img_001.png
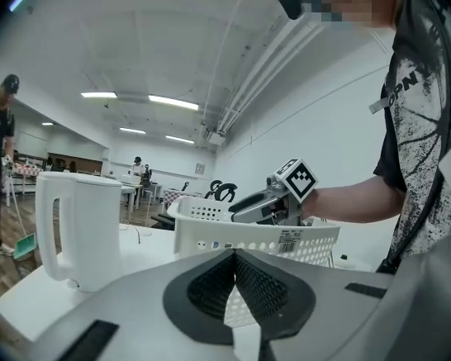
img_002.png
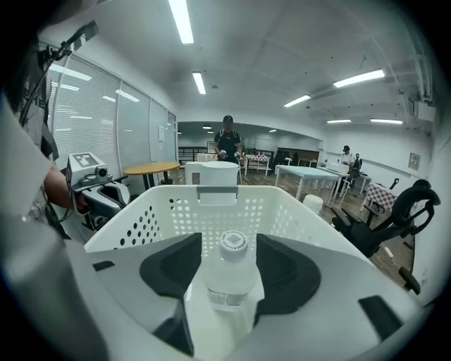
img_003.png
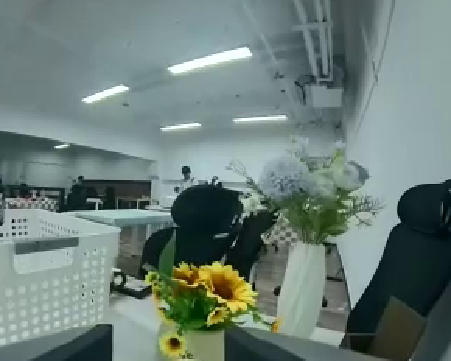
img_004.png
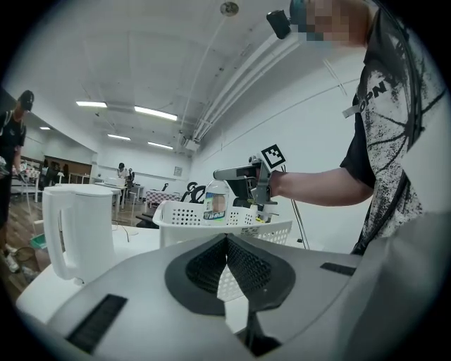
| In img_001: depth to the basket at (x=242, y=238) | 14 centimetres |
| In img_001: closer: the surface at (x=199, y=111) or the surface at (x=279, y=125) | the surface at (x=279, y=125) |
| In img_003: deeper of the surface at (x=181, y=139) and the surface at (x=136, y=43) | the surface at (x=181, y=139) |
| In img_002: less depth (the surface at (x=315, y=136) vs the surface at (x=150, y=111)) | the surface at (x=150, y=111) |
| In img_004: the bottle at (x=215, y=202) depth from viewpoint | 25 centimetres |
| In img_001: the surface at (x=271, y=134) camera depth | 191 centimetres |
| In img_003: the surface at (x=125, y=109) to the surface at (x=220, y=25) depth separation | 229 centimetres |
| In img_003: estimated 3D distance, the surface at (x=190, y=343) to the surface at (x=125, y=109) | 639 centimetres |
